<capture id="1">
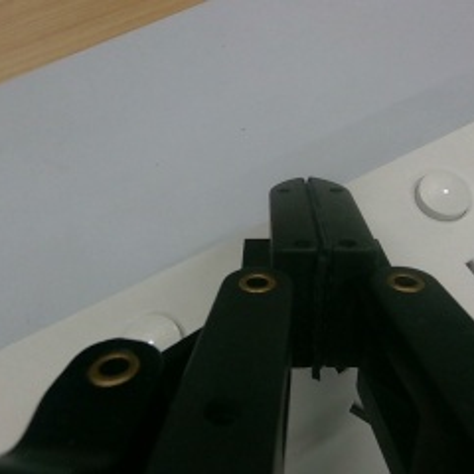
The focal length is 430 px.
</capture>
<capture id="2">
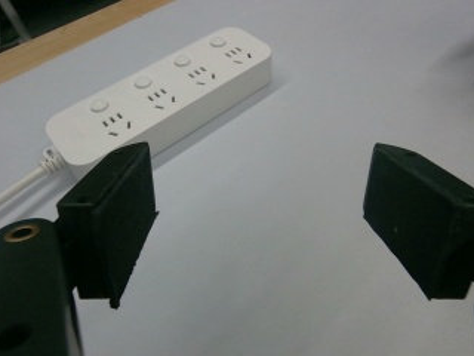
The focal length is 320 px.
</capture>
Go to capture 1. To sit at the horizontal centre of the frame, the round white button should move left.
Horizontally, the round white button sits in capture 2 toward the left.
